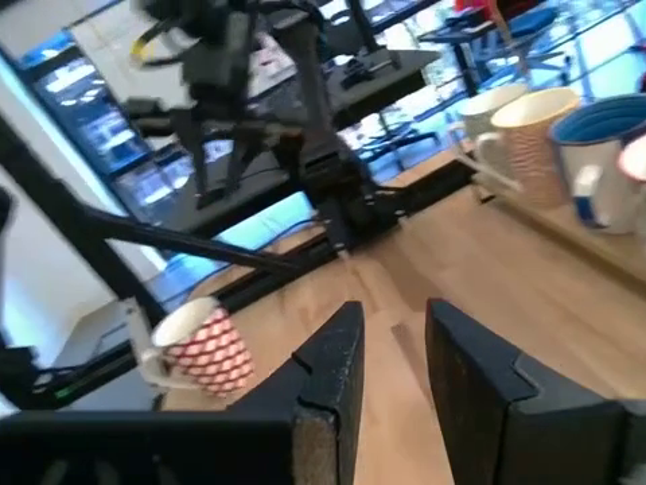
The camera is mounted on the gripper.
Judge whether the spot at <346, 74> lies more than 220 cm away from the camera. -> No
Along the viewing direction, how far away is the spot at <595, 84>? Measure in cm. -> 287.1 cm
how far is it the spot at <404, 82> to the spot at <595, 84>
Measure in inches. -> 104.5 in
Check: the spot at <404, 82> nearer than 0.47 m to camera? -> No
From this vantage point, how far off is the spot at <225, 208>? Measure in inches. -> 40.7 in
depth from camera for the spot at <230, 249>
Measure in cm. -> 69.1 cm
